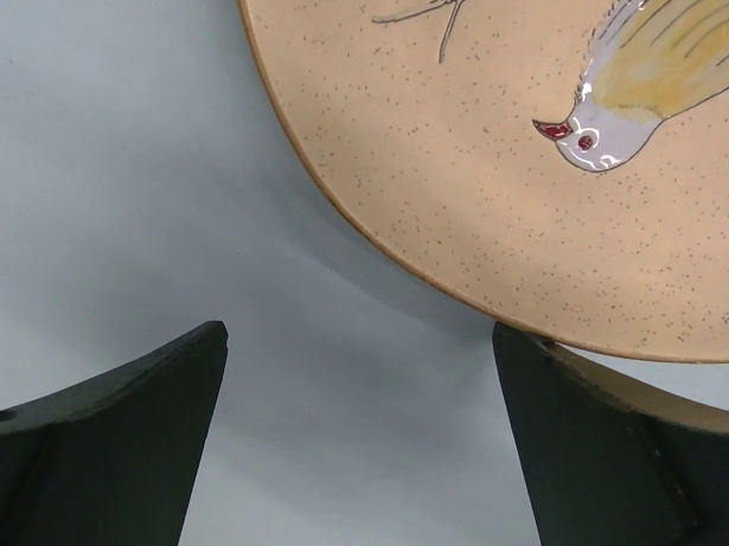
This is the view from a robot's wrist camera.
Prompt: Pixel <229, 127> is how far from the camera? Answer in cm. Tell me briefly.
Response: The range from the camera to pixel <229, 127> is 13.5 cm.

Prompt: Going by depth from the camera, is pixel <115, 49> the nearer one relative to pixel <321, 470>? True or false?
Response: True.

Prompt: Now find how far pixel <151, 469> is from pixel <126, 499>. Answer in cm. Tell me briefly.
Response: Pixel <151, 469> lies at a distance from pixel <126, 499> of about 1.0 cm.

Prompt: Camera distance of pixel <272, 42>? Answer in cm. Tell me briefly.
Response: The camera sees pixel <272, 42> at a depth of 10.5 cm.

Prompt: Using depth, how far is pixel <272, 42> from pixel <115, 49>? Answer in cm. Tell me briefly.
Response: The actual distance between pixel <272, 42> and pixel <115, 49> is close to 5.6 cm.

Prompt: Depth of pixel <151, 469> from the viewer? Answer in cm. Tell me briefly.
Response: From the lens, pixel <151, 469> is about 10.2 cm away.

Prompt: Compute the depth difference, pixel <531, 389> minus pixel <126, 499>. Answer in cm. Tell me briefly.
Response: The additional distance from the camera to pixel <531, 389>, beyond pixel <126, 499>, is 2.1 cm.

